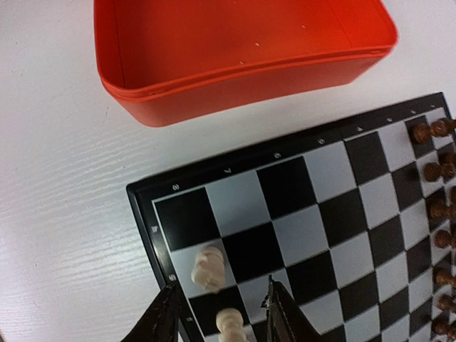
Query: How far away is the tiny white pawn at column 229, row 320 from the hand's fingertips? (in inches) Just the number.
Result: 1.9
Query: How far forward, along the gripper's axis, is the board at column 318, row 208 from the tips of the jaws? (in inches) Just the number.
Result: 2.3
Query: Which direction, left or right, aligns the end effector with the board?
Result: right
